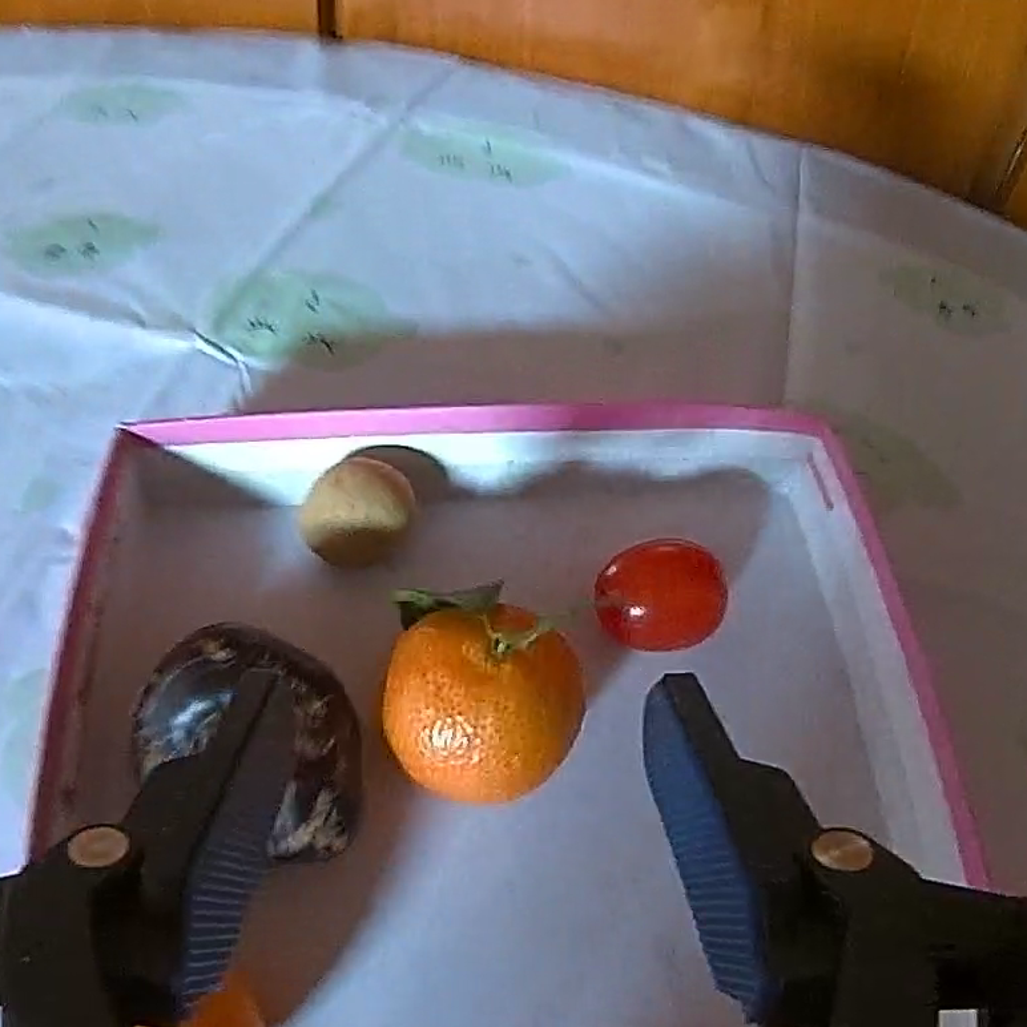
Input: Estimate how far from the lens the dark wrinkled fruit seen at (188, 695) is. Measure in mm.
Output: 148 mm
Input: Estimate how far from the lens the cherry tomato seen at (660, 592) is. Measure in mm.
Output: 182 mm
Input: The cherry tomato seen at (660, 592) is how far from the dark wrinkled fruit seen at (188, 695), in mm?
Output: 105 mm
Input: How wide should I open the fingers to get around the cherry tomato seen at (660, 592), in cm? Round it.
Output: 3 cm
